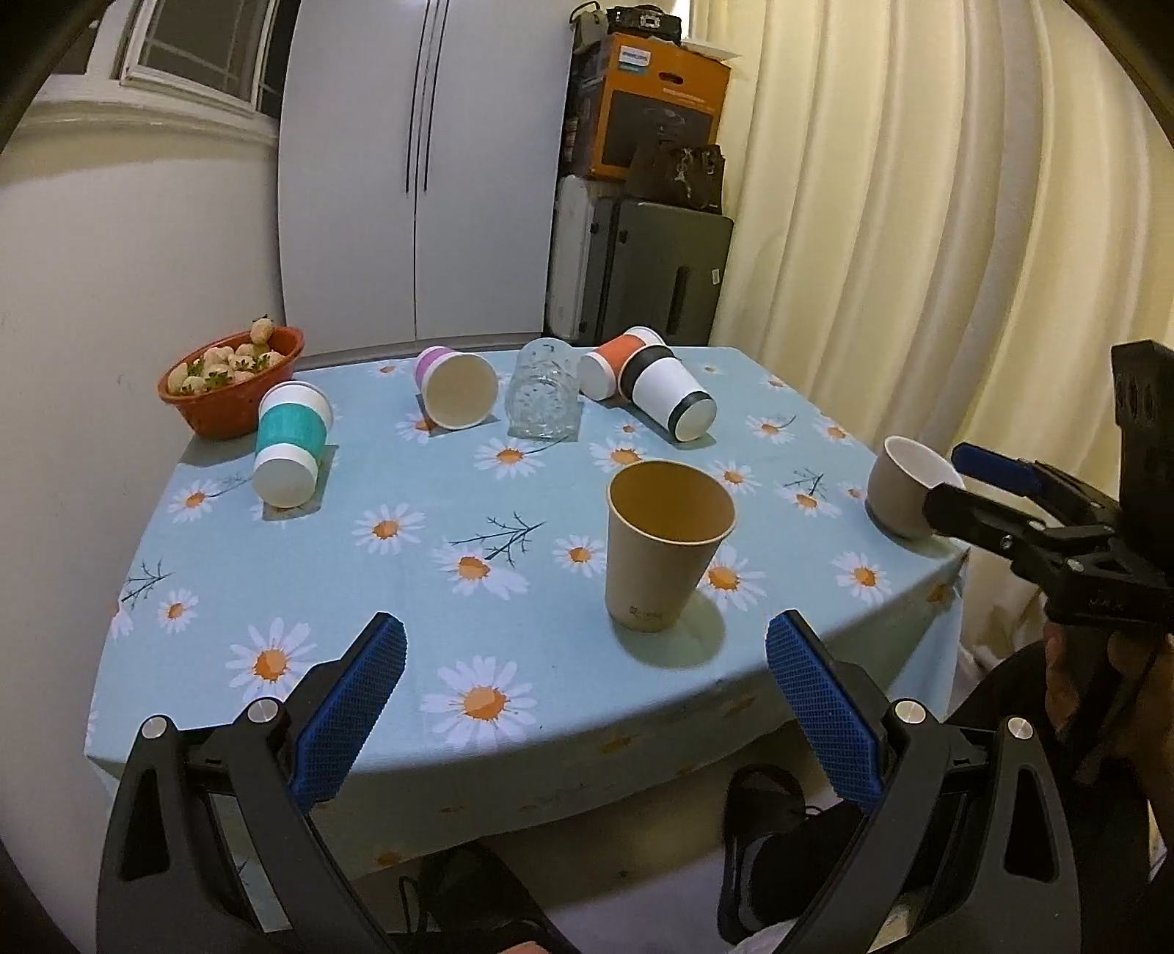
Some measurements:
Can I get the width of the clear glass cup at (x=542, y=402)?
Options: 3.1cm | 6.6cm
6.6cm
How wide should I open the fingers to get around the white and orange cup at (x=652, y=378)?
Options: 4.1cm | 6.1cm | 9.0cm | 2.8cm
6.1cm
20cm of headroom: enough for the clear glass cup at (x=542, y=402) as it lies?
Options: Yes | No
Yes
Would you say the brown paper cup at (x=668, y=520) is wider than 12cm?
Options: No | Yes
No
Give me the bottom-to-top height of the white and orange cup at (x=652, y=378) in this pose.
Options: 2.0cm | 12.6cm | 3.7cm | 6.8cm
6.8cm
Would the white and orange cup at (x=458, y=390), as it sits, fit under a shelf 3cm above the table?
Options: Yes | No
No
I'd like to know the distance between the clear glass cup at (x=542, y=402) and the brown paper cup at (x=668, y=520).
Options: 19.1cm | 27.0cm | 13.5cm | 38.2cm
19.1cm
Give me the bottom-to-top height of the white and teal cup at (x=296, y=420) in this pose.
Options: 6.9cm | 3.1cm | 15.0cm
6.9cm
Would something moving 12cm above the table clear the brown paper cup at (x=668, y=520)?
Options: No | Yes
Yes
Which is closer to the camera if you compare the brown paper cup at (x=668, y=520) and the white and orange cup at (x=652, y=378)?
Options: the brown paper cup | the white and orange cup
the brown paper cup
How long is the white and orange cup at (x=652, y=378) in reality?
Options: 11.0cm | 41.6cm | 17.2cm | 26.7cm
11.0cm
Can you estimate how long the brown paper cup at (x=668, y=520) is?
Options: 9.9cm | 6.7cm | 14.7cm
9.9cm
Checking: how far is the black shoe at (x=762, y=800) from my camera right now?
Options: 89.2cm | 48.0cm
48.0cm
